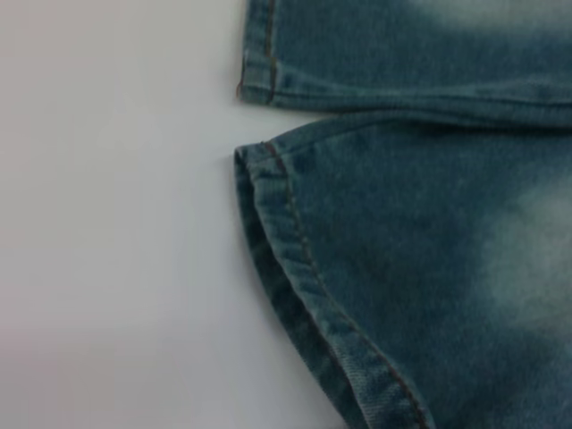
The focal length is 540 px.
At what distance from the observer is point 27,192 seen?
8.72 inches

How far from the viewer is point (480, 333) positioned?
19.0cm

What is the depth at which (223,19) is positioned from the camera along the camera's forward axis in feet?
0.842

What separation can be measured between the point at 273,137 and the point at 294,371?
96 millimetres

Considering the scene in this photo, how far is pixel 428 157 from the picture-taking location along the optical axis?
220 mm

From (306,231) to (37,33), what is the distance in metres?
0.164

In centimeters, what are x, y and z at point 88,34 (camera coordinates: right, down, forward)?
(-9.0, -8.6, 25.8)

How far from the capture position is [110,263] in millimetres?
205

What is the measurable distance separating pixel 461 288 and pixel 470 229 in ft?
0.078

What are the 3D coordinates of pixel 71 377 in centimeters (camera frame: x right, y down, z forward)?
(-7.1, 5.5, 18.8)

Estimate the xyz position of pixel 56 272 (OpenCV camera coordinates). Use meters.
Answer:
(-0.083, 0.021, 0.205)

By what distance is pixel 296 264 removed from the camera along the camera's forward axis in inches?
7.92

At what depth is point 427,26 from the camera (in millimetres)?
244

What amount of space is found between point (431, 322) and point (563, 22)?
14.9 cm

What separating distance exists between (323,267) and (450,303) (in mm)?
47

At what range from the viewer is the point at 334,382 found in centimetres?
18.1

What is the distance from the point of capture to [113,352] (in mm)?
190

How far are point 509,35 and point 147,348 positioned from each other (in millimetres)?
197
